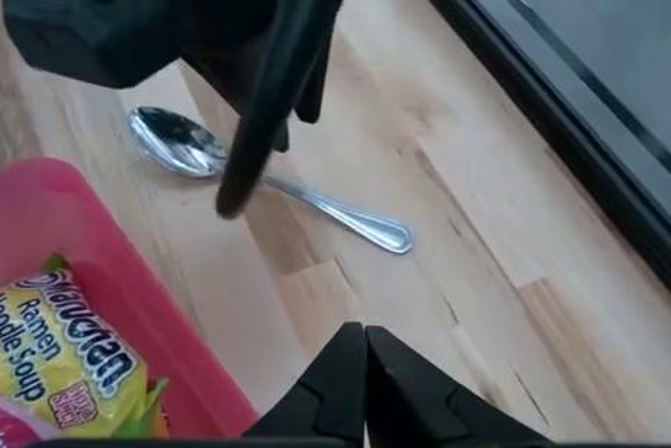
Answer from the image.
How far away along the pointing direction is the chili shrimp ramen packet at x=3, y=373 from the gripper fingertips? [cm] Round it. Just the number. 4
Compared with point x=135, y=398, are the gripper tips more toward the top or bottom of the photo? top
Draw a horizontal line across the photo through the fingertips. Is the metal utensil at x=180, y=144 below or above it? above
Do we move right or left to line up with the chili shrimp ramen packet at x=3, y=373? left
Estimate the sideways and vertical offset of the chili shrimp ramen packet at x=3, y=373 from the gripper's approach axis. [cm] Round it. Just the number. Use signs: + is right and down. (-12, 4)
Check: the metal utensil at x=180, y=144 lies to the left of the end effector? yes
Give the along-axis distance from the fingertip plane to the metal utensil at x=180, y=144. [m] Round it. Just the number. 0.18
